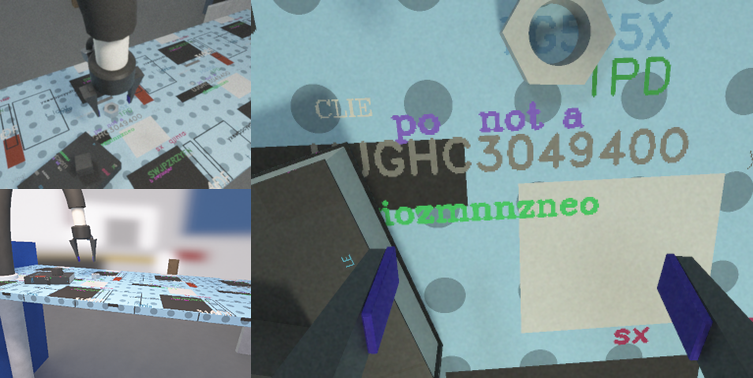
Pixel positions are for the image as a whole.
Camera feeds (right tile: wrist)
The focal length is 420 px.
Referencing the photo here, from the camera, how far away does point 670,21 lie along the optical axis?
18.3cm

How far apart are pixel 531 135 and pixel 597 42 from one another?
0.165ft

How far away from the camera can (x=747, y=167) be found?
0.681 ft

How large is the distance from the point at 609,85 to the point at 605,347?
14.4 centimetres

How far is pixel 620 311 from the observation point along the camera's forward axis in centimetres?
23.0

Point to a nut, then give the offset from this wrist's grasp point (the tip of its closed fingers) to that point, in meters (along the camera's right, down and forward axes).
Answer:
(581, 56), offset (0.023, -0.073, 0.051)

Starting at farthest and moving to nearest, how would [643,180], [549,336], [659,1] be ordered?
[549,336] → [643,180] → [659,1]

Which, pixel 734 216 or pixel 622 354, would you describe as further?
pixel 622 354

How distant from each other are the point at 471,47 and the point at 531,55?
0.102 ft

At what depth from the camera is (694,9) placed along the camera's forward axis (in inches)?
7.17

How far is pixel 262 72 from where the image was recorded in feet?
0.587

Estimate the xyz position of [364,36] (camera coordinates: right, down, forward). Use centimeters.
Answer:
(-5.8, -6.4, 17.7)

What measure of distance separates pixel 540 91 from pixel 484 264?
90 millimetres

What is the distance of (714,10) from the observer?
0.183m

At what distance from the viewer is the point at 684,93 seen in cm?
19.4

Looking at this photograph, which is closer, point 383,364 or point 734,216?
point 383,364

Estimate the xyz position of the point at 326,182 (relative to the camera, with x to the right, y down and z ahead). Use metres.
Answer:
(-0.068, -0.002, 0.164)

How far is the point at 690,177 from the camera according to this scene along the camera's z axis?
0.207 m
